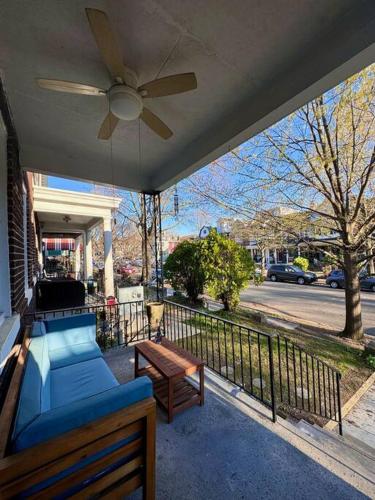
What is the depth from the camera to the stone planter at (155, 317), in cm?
298.2
